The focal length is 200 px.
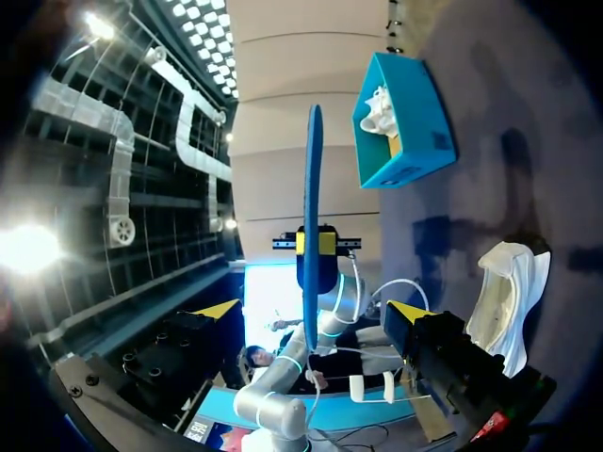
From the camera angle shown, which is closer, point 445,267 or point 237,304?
point 237,304

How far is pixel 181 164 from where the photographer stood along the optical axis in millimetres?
3874

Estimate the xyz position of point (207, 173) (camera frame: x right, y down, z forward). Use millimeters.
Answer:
(-2987, -1624, 4798)

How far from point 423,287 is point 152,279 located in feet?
15.999

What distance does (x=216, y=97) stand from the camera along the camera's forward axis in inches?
163.84

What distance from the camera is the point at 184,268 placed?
14.142 ft

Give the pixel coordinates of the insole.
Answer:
[311, 189]

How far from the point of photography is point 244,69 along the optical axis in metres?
1.561

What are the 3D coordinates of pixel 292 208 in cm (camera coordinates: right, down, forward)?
(-21.7, -22.8, 192.4)

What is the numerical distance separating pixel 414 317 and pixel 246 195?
1.978 metres

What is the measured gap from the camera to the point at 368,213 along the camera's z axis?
1.946m

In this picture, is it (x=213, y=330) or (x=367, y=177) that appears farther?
(x=367, y=177)

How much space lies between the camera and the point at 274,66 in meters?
1.577

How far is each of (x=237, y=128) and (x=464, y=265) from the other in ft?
7.098

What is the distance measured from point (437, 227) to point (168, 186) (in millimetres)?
4984

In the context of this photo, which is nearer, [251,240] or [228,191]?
[251,240]

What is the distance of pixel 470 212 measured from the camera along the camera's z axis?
0.307 metres

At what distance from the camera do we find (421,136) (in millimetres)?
322
